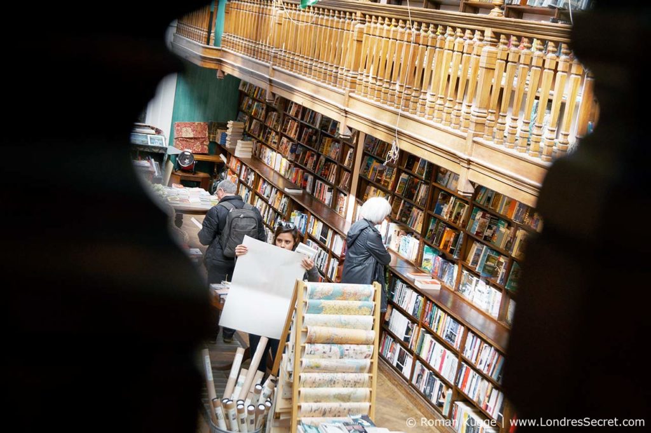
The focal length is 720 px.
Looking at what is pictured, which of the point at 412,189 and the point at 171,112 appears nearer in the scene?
the point at 412,189

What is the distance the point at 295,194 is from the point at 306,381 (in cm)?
602

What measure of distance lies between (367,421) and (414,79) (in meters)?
3.01

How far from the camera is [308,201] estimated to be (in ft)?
33.3

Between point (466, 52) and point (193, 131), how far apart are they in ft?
32.1

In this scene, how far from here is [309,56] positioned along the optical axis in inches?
328

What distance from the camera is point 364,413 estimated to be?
4.81 metres

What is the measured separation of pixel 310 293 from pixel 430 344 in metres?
2.71

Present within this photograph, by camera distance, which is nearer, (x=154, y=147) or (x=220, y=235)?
(x=220, y=235)

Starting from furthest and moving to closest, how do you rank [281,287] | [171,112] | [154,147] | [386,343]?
[171,112] → [154,147] → [386,343] → [281,287]

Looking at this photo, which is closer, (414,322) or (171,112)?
(414,322)

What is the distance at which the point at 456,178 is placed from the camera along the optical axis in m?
7.29

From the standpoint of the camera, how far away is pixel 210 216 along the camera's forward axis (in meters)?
6.77

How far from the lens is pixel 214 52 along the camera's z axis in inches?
470

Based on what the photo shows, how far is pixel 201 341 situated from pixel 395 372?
753 centimetres

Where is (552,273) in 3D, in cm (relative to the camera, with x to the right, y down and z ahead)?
(10, 2, 30)

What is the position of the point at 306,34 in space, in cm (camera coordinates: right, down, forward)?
(-22, -211, 831)

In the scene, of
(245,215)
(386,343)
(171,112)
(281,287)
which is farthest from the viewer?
(171,112)

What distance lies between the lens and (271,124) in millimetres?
12500

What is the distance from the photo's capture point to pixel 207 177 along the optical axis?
13.7 m

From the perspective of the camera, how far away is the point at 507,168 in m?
4.91

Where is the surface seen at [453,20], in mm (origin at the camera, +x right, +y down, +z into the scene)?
(984, -1510, 5508)

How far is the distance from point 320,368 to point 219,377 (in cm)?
190
